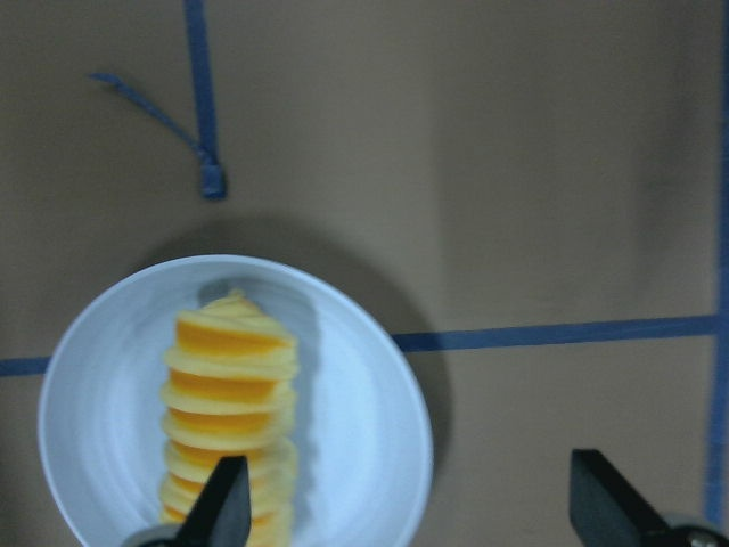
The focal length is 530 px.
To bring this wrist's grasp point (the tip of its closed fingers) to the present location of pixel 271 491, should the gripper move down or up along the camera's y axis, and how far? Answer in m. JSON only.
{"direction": "down", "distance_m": 0.048}

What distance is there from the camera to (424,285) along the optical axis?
0.876 feet

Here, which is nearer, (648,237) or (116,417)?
(648,237)

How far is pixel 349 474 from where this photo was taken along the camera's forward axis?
11.31 inches

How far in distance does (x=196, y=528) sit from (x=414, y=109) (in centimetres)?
20.1

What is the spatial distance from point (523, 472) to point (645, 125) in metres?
0.18

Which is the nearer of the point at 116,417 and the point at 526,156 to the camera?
the point at 526,156

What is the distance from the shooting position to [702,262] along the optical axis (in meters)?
0.25

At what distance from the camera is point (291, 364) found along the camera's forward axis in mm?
254

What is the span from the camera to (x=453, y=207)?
25.8cm

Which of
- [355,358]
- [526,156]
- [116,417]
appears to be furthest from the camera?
[116,417]

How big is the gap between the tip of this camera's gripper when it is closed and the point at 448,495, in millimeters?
144

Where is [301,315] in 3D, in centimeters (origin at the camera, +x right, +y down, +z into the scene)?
(-3.3, 2.1, 27.0)

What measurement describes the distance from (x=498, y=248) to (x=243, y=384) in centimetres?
13.7

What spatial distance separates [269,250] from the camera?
0.27m

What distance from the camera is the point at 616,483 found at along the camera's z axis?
12.3 centimetres

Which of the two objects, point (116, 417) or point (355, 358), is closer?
point (355, 358)

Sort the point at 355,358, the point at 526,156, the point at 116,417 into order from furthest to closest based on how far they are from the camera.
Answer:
the point at 116,417
the point at 355,358
the point at 526,156

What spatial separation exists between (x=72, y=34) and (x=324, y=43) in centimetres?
12.8

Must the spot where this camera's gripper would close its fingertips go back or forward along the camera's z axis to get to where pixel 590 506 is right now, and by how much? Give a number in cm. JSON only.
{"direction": "back", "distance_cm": 2.9}

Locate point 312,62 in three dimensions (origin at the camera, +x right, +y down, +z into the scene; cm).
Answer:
(-2.6, -10.1, 25.3)

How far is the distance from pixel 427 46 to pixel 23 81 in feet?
0.68

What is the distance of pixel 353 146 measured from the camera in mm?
258

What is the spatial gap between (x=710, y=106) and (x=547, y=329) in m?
0.12

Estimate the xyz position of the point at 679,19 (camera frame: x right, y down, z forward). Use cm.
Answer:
(13.9, -11.3, 23.3)

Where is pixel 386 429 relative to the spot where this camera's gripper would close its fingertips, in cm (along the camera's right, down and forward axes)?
(-0.1, 2.4, 11.7)

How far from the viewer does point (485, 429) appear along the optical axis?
0.28m
